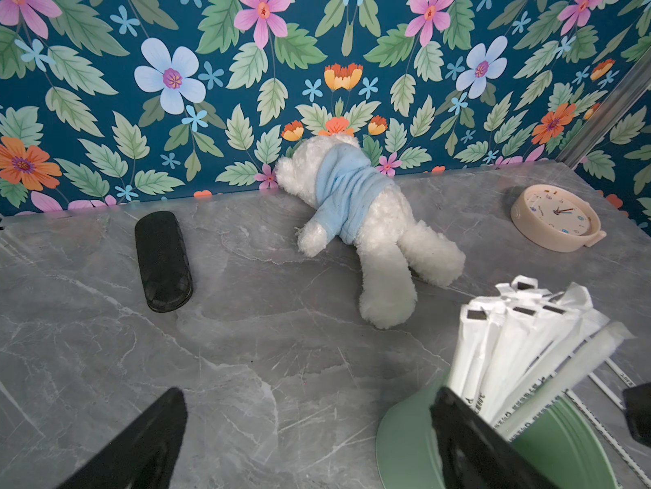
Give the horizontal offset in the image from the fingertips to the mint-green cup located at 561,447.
16.1 cm right, approximately.
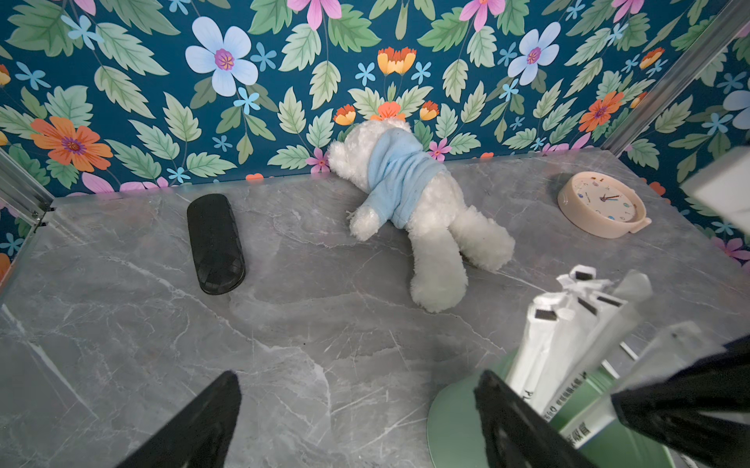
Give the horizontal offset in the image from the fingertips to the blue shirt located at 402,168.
5.6 cm right, approximately.
